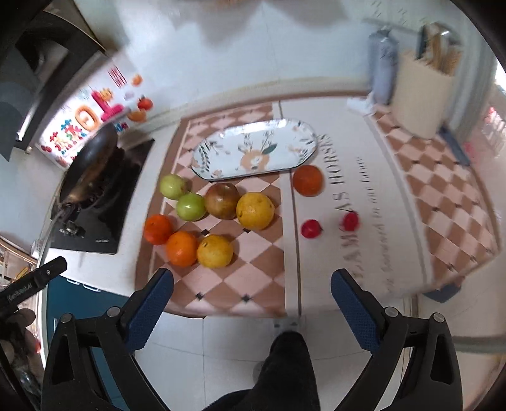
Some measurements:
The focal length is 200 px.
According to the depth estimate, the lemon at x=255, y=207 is 0.297 meters from the camera.
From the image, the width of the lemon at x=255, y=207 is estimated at 0.059 meters.
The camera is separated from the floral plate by 0.407 meters.
